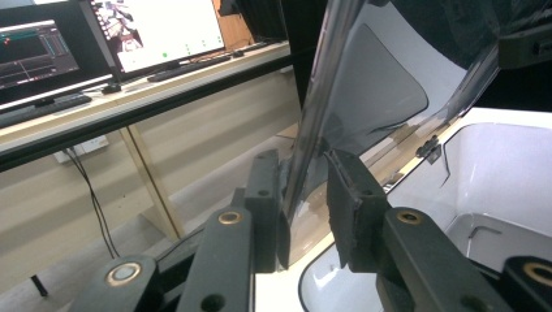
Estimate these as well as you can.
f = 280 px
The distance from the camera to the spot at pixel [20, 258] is thirty-eight inches.
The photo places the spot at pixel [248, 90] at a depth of sixty inches.
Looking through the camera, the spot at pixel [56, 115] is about forty-one inches away.
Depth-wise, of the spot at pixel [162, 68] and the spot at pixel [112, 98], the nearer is the spot at pixel [112, 98].
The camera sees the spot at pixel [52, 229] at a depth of forty inches.
